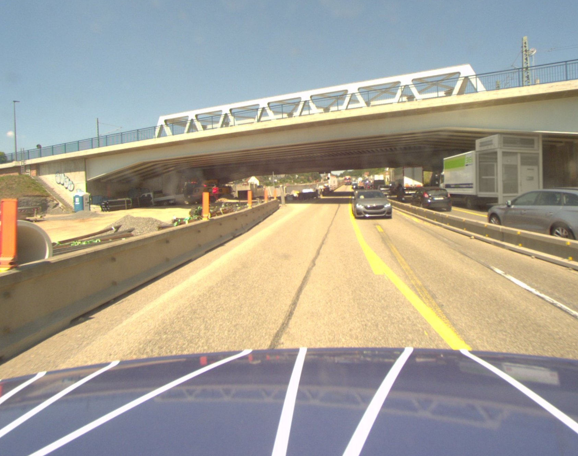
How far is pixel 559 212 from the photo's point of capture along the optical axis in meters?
7.27

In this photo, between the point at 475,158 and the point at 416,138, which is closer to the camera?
the point at 475,158

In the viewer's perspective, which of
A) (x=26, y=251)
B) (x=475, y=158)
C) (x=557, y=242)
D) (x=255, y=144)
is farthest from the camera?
(x=255, y=144)

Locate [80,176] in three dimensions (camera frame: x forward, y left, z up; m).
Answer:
(39.08, 25.30, 6.41)

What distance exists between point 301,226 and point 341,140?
1426 cm

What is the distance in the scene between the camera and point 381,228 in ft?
40.6

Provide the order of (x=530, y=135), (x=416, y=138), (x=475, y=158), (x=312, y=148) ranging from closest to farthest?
(x=475, y=158) < (x=530, y=135) < (x=416, y=138) < (x=312, y=148)

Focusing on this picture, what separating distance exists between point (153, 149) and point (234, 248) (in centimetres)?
2987

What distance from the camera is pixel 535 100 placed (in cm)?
1906

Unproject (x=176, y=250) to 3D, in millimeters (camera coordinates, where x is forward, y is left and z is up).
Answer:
(6580, 2274, -429)

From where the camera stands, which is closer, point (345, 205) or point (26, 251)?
point (26, 251)

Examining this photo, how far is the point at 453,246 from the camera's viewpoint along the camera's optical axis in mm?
8430

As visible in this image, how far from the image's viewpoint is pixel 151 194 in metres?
43.0

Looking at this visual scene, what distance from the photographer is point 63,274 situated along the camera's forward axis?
151 inches

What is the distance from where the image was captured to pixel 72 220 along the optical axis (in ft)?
86.7

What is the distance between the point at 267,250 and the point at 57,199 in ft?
132

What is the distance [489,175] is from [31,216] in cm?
3204

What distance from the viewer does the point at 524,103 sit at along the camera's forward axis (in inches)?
768

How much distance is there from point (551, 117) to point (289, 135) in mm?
19255

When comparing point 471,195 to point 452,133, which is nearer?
point 471,195

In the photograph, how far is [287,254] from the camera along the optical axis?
8.15 meters

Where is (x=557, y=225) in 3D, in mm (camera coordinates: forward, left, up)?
(6965, -6229, 48)

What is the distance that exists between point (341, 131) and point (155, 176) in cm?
3346
